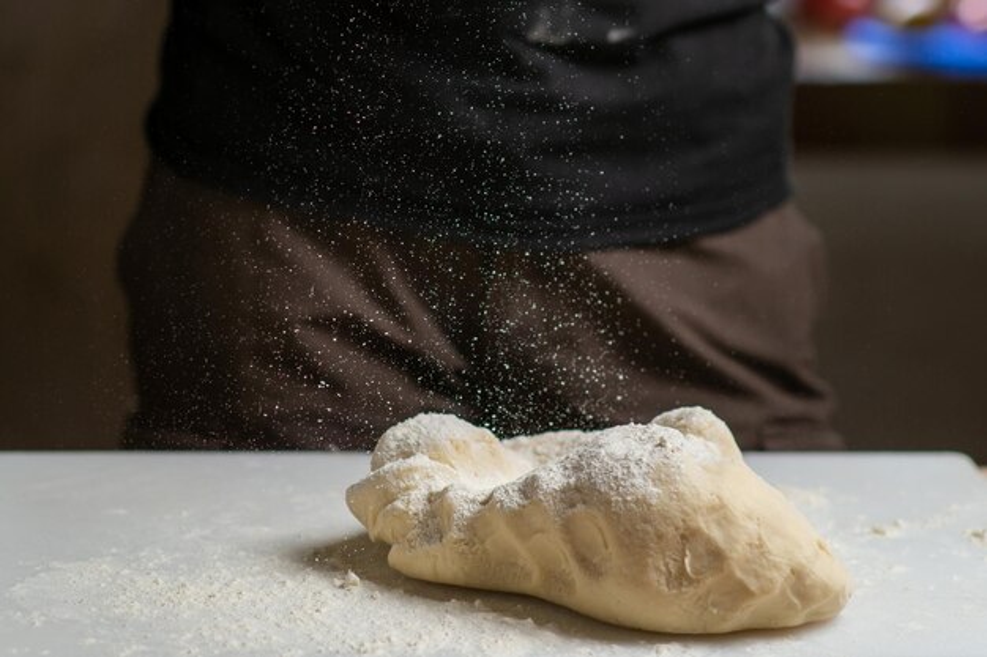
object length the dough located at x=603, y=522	220 millimeters
